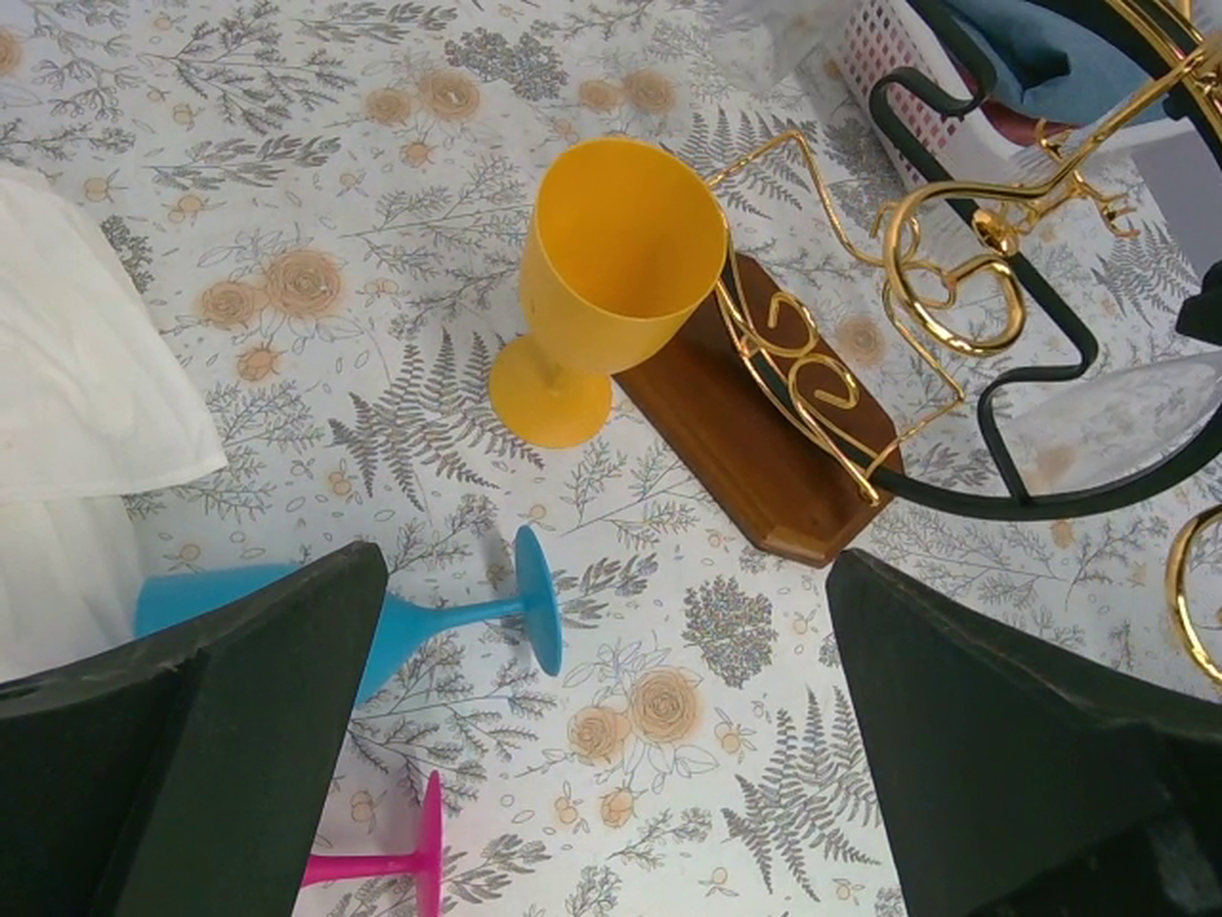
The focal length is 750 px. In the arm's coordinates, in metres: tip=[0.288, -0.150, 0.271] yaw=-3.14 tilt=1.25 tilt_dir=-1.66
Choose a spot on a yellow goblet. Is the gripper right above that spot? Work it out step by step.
Yellow goblet: at (625, 243)
Going straight down, the gripper lands at: (462, 673)
Gap right in the picture ≈ 0.046 m
Gap up in the picture ≈ 0.181 m
Picture right, in the arm's axes = (cos(yaw), sin(yaw)) = (cos(-3.14), sin(-3.14)) = (-1.000, -0.002)
Picture up, in the arm's axes = (-sin(yaw), cos(yaw)) = (0.002, -1.000)
Move = gap right × picture right + gap up × picture up = 0.046 × (-1.000, -0.002) + 0.181 × (0.002, -1.000) = (-0.046, -0.181) m
New position = tip + move = (0.288, -0.150) + (-0.046, -0.181) = (0.242, -0.331) m
Distance to move = √((-0.046)² + (-0.181)²) = 0.187 m
Lined up (within 0.02 m)? 0.187 ≥ 0.02, so no
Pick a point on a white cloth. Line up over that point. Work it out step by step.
White cloth: at (104, 419)
Going straight down, the gripper lands at: (462, 673)
Gap right in the picture ≈ -0.182 m
Gap up in the picture ≈ 0.110 m
Picture right, in the arm's axes = (cos(yaw), sin(yaw)) = (cos(-3.14), sin(-3.14)) = (-1.000, -0.002)
Picture up, in the arm's axes = (-sin(yaw), cos(yaw)) = (0.002, -1.000)
Move = gap right × picture right + gap up × picture up = -0.182 × (-1.000, -0.002) + 0.110 × (0.002, -1.000) = (0.182, -0.110) m
New position = tip + move = (0.288, -0.150) + (0.182, -0.110) = (0.470, -0.260) m
Distance to move = √(0.182² + (-0.110)²) = 0.213 m
Lined up already (within 0.02 m)? 0.213 ≥ 0.02, so no
